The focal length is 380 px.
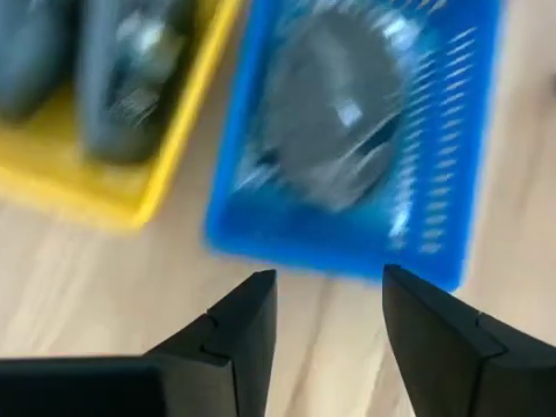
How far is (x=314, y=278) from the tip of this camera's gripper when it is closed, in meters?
0.101

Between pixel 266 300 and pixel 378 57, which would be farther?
pixel 378 57

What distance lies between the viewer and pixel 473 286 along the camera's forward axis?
0.229 m

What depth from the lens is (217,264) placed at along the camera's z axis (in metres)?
0.196

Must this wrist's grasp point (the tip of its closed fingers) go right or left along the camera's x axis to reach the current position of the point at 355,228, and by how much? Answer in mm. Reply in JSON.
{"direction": "right", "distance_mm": 28}

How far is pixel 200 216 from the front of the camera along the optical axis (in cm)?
19.5

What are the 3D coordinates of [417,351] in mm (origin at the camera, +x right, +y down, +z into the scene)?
(31, 31, 80)

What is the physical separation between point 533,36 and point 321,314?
0.242 metres

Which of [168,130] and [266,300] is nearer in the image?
[266,300]

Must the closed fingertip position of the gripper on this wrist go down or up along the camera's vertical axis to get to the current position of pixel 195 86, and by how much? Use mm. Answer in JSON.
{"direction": "up", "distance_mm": 66}

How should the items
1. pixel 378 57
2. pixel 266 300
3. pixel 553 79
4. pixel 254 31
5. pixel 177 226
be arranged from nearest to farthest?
pixel 266 300
pixel 254 31
pixel 378 57
pixel 177 226
pixel 553 79

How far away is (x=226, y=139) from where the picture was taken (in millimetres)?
141

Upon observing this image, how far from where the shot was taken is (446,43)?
0.654ft

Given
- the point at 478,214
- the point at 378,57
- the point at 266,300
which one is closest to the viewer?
the point at 266,300

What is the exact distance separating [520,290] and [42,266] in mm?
277

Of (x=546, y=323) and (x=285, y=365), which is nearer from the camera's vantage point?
(x=285, y=365)

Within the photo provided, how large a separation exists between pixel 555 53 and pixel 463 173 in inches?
6.76

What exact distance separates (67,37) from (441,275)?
18.6 cm

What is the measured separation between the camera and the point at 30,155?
162 mm

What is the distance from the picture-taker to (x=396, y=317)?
0.301 ft

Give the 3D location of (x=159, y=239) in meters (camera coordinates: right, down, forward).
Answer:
(-0.059, 0.015, 0.189)

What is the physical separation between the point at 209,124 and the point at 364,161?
0.083m

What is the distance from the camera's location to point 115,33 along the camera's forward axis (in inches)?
5.96

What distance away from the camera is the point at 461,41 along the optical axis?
0.190 m

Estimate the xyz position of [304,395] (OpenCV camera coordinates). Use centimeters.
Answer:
(1.4, 10.1, 20.0)

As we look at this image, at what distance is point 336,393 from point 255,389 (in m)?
0.150

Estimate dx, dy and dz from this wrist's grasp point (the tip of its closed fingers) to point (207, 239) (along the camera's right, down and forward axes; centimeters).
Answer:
(-4.0, -0.9, 2.9)
